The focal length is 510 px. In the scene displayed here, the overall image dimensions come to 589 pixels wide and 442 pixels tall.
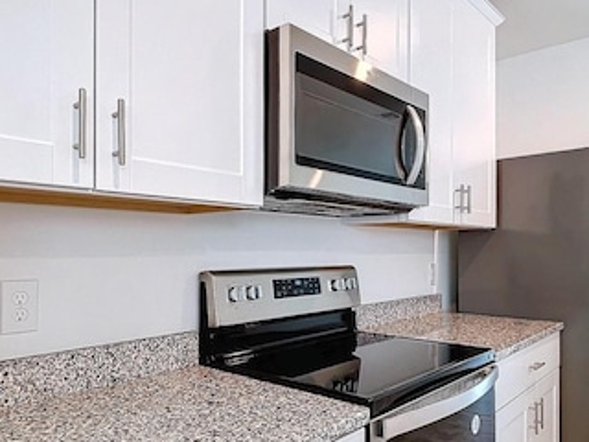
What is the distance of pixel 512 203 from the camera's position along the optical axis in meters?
2.57

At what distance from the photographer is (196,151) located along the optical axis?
1.15 metres

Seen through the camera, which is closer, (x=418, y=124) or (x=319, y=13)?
(x=319, y=13)

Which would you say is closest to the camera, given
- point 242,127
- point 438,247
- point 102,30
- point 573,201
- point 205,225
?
point 102,30

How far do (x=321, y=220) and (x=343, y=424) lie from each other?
1027 millimetres

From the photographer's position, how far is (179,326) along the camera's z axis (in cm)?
146

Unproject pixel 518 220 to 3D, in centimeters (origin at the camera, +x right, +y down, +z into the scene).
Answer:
(113, 0, 255)

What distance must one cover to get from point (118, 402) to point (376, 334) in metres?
1.13

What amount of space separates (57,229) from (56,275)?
110 millimetres

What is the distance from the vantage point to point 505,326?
2262 mm

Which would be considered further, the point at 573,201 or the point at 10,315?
the point at 573,201

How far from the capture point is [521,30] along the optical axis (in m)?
2.98

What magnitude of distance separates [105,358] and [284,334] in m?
0.62

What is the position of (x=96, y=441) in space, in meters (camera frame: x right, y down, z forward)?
(-0.35, 0.40, 0.90)

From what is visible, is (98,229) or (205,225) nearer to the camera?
(98,229)

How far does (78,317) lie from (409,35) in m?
1.47

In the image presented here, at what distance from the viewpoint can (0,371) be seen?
42.9 inches

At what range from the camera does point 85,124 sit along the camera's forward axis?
3.14ft

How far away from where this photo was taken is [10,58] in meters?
0.88

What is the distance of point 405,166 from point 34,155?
1186mm

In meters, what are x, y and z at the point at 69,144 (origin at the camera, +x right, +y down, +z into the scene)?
(-0.41, -0.14, 0.94)

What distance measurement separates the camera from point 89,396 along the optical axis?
3.85ft

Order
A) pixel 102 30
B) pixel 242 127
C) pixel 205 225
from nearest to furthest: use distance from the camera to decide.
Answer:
pixel 102 30
pixel 242 127
pixel 205 225
